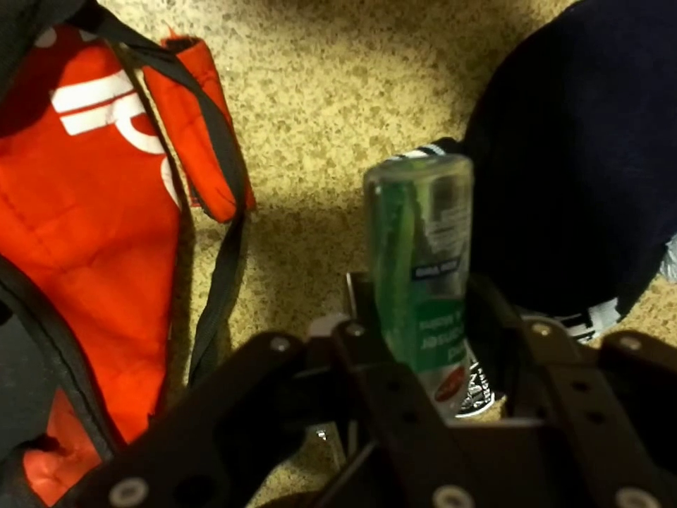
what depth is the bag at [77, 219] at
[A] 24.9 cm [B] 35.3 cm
[A]
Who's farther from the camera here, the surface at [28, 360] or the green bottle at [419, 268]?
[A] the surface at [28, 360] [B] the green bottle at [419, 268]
[A]
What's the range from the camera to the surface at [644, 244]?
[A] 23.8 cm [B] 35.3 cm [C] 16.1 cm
[B]
